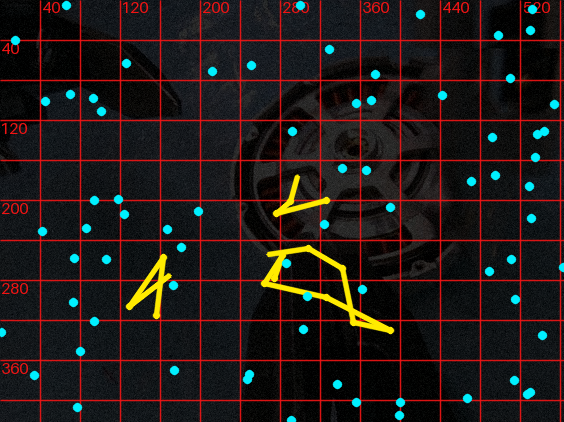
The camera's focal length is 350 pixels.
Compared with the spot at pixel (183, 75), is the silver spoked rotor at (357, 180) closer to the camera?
yes
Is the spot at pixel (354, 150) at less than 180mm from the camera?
yes
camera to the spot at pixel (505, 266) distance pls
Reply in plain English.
Close to 121mm.
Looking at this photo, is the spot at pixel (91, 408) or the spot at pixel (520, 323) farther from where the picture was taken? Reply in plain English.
Looks like the spot at pixel (91, 408).
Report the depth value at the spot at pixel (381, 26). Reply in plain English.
Roughly 239mm.
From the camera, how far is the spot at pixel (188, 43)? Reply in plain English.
Estimated at 330mm.
